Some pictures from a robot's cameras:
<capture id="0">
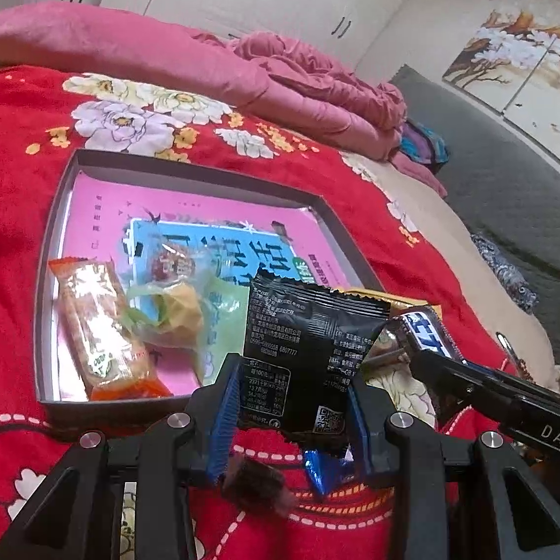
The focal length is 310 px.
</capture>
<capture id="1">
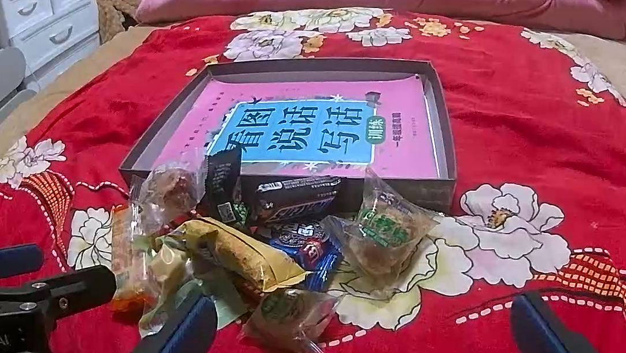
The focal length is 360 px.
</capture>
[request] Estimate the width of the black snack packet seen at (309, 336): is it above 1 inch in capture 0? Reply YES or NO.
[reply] YES
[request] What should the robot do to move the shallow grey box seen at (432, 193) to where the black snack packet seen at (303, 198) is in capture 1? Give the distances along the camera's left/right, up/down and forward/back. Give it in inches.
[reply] 3.7 inches left / 0.1 inches down / 1.1 inches back
